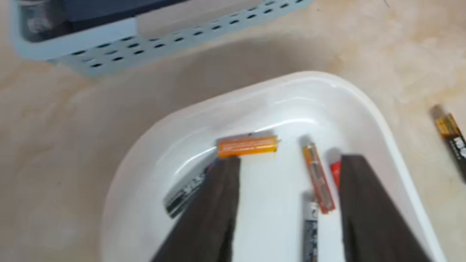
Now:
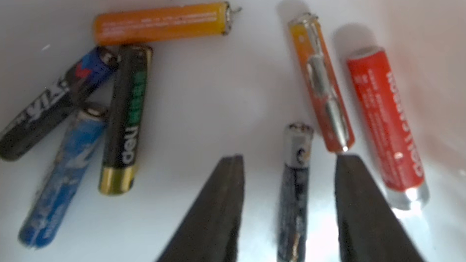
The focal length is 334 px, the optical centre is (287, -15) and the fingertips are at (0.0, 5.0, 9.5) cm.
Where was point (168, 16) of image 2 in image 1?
[251, 142]
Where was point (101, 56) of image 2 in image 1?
[220, 161]
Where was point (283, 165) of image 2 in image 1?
[303, 220]
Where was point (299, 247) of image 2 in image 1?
out of view
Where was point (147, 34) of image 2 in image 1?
[242, 151]
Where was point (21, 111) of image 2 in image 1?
[180, 190]
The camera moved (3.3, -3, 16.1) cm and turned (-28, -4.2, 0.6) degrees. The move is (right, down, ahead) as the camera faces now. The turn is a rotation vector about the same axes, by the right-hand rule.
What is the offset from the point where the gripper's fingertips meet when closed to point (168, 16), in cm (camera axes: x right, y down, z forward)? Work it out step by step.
Match in image 1: (251, 142)
Lens distortion: small
With the camera's turn undone = (251, 142) rotated by (28, 4.2, -0.6) degrees = (279, -32)
Parallax in x = 279 - 168 = 111 px
Pixels from centre = 279 - 287 = -8 px
Depth = (focal length × move right - pixels from centre × move ahead) / parallax = (334 × 3.3 - (-8) × 16.1) / 111 = (1102.2 - (-128.8)) / 111 = 1231 / 111 = 11.1 cm
Right of the camera = (x - centre x) × depth / focal length = (168 - 287) × 11.1 / 334 = -4.0 cm
Down from the camera = (y - centre y) × depth / focal length = (16 - (-15)) × 11.1 / 334 = 1.0 cm
Offset = (right, down, depth) - fingertips = (-4.0, 1.0, 11.1) - (0.0, 5.0, 9.5) = (-4.0, -4.0, 1.6) cm
Between the fingers? no
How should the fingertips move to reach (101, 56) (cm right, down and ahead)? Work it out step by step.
Match in image 1: (220, 161)
Lens distortion: small
With the camera's turn undone = (220, 161) rotated by (28, 4.2, -0.6) degrees = (253, -17)
Parallax in x = 253 - 101 = 152 px
Pixels from centre = 253 - 287 = -34 px
Depth = (focal length × move right - pixels from centre × move ahead) / parallax = (334 × 3.3 - (-34) × 16.1) / 152 = (1102.2 - (-547.4)) / 152 = 1649.6 / 152 = 10.9 cm
Right of the camera = (x - centre x) × depth / focal length = (101 - 287) × 10.9 / 334 = -6.1 cm
Down from the camera = (y - centre y) × depth / focal length = (56 - (-15)) × 10.9 / 334 = 2.3 cm
Offset = (right, down, depth) - fingertips = (-6.1, 2.3, 10.9) - (0.0, 5.0, 9.5) = (-6.1, -2.7, 1.4) cm
Between the fingers? no
